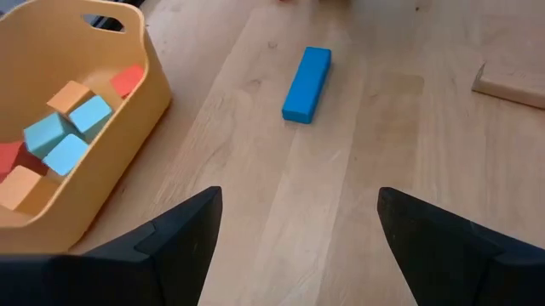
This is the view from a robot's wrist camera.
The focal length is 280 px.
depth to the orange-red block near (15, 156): 22.0 centimetres
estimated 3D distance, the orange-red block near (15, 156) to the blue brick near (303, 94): 23.9 centimetres
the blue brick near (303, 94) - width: 2.5 centimetres
